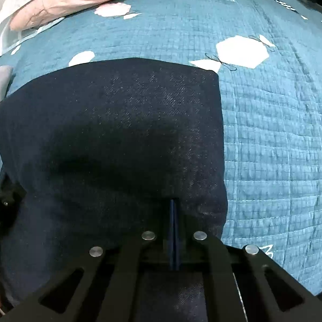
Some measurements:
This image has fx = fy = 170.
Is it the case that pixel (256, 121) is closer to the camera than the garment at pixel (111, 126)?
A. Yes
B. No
B.
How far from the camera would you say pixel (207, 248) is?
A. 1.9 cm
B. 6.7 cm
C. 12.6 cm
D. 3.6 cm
B.
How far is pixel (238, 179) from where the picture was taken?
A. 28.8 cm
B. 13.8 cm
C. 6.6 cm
B.
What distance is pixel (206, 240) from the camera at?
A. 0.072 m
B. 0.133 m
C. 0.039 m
A.
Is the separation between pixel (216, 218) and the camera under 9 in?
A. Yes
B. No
A.
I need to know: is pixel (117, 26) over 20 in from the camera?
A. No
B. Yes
A.
